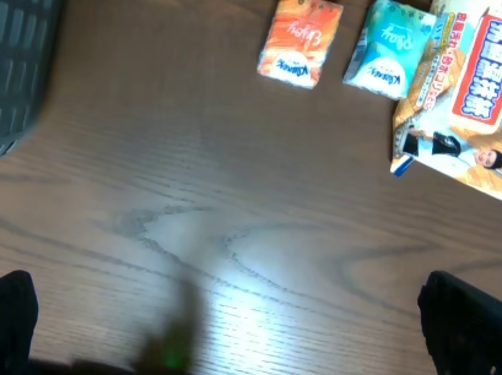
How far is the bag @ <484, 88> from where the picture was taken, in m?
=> 0.323 m
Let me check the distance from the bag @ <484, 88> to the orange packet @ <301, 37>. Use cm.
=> 15.5 cm
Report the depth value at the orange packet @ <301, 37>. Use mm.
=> 332 mm
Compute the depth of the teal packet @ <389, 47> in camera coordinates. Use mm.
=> 326 mm
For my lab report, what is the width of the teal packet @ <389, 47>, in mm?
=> 52 mm
